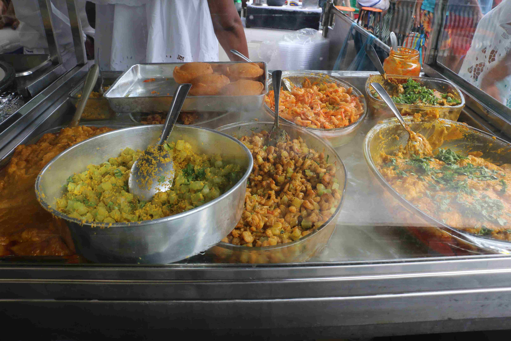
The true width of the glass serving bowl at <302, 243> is 23.0 centimeters.
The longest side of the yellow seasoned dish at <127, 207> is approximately 29.8 centimeters.
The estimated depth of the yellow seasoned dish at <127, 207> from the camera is 50.3 centimeters.
